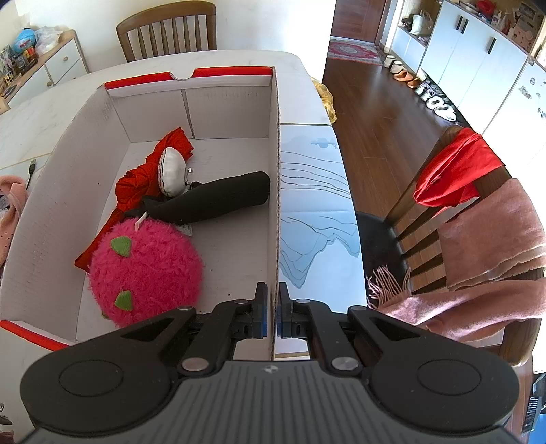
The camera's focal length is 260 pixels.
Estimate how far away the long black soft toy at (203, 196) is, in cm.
23.8
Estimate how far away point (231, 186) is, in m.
0.227
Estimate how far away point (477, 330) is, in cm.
28.1
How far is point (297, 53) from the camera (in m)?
1.059
